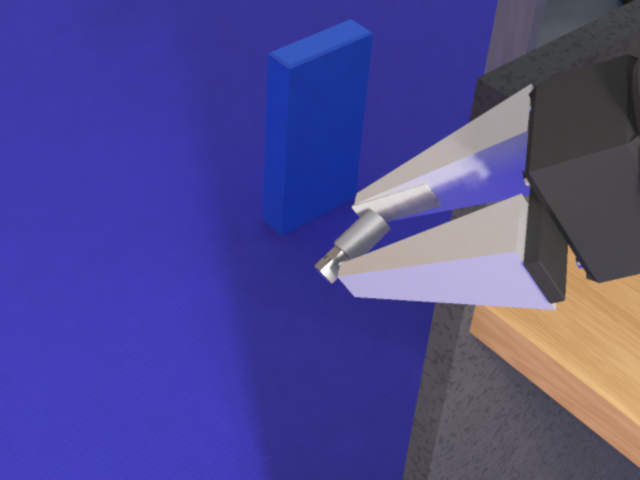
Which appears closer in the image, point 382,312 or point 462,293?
point 462,293

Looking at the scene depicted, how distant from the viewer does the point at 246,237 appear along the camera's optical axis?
6.019 ft

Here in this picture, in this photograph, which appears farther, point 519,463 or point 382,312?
point 382,312

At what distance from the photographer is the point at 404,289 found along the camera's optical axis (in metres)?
0.400

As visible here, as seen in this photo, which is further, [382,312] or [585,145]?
[382,312]

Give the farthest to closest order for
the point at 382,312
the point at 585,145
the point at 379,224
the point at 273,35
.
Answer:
the point at 273,35, the point at 382,312, the point at 379,224, the point at 585,145

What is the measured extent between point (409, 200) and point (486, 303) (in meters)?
0.062

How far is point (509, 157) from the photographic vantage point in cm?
40.2

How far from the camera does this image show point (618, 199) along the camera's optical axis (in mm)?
355

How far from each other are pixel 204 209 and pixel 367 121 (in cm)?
40.6

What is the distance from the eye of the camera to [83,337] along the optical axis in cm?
164.7

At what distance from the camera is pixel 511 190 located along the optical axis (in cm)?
41.5

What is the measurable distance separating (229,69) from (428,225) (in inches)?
23.14

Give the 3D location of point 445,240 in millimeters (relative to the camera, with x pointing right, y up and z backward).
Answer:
(44, 0, -382)

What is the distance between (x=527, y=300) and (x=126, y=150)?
1682 millimetres

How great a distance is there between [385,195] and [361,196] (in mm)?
12

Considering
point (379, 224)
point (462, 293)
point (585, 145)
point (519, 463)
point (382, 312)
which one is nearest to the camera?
point (585, 145)

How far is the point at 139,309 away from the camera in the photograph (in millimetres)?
1697

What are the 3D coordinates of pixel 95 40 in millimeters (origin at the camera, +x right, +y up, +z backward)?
(-468, 416, -2255)

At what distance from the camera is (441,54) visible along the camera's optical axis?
7.525ft

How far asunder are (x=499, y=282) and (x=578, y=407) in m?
0.224

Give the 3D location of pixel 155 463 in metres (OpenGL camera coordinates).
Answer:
(-0.226, -0.307, -1.485)

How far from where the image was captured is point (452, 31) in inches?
93.10
